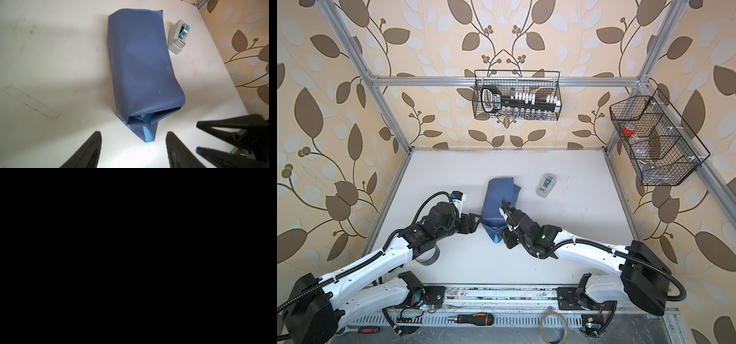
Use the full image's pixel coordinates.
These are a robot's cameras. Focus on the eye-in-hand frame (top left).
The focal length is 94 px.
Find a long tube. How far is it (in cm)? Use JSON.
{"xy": [139, 62], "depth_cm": 18.8}
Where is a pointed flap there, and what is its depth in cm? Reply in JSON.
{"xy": [149, 135], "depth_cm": 23.3}
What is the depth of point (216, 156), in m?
0.15
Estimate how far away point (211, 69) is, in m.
0.45
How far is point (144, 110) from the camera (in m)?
0.17
